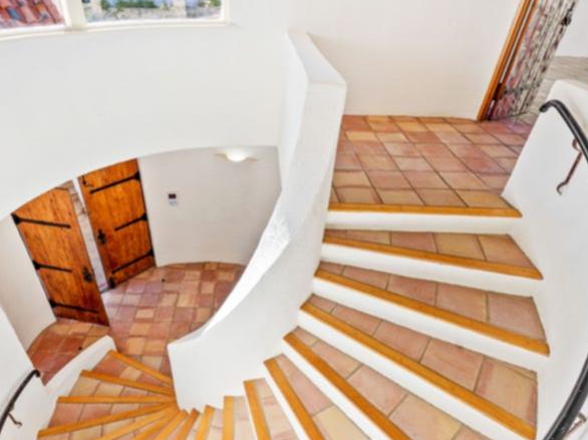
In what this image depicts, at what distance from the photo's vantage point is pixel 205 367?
2.79 meters

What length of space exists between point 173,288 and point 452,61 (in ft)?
15.0

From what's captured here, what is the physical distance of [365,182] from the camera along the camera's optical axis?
3002 millimetres

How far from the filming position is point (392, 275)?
2.60 metres

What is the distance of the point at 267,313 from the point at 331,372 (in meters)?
0.50

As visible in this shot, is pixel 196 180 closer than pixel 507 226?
No

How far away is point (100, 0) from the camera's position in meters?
2.88

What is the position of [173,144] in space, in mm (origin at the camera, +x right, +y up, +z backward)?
(-1266, 780, -3834)

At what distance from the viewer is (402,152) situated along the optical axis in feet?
11.4

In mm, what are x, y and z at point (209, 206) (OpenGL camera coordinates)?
(-1281, 192, -5552)

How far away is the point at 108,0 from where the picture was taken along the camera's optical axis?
2.92 m

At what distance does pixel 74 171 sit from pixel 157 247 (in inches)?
104

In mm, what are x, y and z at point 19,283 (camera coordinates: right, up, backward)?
(-3294, -760, -4229)

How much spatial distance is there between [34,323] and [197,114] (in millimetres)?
3435

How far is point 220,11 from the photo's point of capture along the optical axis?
3369 millimetres

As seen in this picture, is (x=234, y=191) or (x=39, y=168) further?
(x=234, y=191)

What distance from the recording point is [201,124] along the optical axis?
3.83m

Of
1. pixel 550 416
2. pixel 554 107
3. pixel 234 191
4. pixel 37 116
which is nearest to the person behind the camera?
pixel 550 416

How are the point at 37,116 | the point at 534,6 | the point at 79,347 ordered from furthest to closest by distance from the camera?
1. the point at 79,347
2. the point at 534,6
3. the point at 37,116

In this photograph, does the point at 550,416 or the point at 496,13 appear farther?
the point at 496,13

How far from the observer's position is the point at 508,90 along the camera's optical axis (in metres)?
4.20

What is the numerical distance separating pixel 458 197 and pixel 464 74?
182 centimetres

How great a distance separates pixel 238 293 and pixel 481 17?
11.3ft
